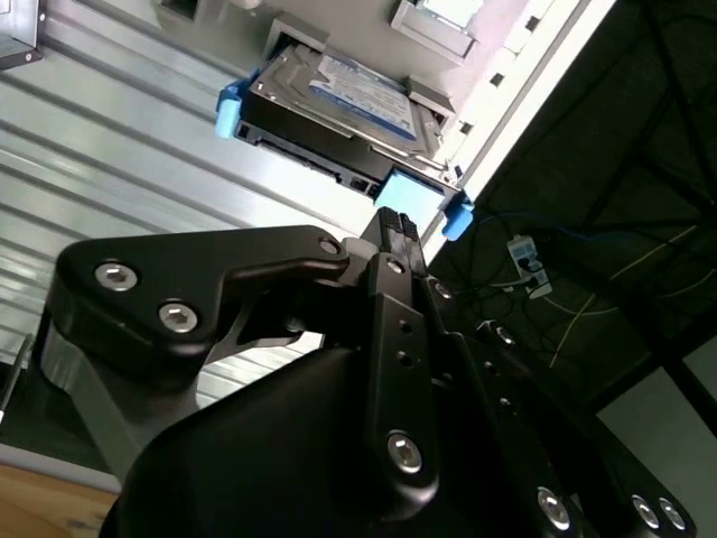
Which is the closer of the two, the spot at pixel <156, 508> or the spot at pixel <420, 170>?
The spot at pixel <156, 508>.
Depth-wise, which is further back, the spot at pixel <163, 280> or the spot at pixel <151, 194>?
The spot at pixel <151, 194> is further.
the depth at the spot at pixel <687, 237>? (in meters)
Its depth is about 1.322 meters.
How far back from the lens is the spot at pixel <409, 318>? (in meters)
The camera is 0.098 meters from the spot at pixel <409, 318>.
